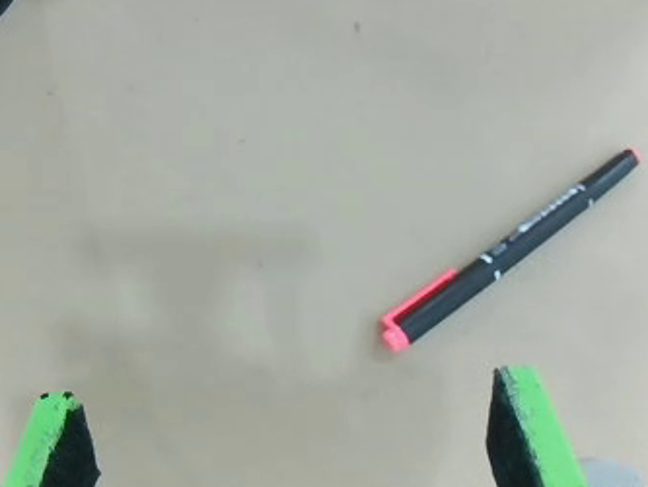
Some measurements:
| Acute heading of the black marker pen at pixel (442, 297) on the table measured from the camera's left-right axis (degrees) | 35 |
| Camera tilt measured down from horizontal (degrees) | 78 |
